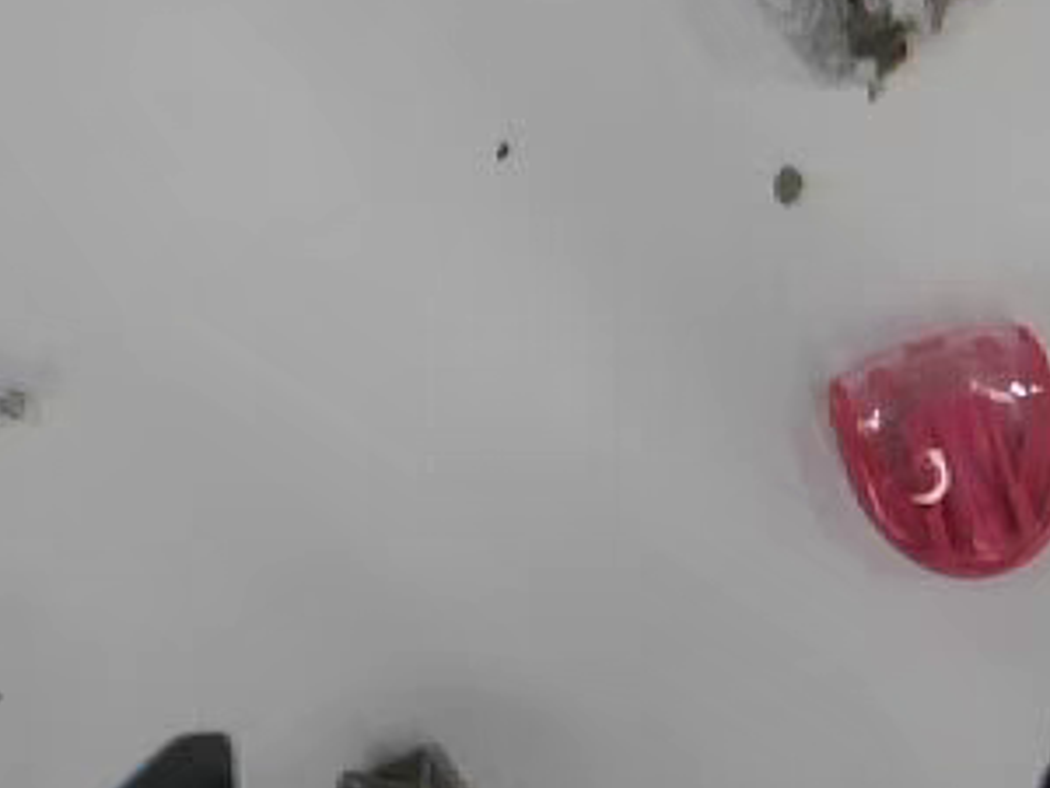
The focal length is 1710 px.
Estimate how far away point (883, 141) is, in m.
0.297
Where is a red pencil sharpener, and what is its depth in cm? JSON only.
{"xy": [957, 432], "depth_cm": 28.2}
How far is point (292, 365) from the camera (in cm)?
30.2
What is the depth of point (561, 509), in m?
0.301
